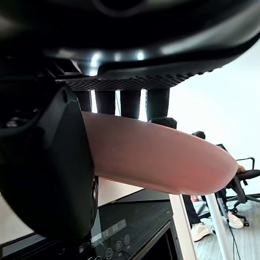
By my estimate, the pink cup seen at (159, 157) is 0.085 metres from the camera.
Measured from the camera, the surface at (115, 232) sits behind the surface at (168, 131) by 0.177 metres.
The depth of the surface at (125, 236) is 0.283 metres.
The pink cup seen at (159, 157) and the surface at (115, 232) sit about 0.239 metres from each other.
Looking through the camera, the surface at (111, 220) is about 0.261 metres away.
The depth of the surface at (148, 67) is 0.064 metres.
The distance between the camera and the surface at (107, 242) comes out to 0.244 metres.
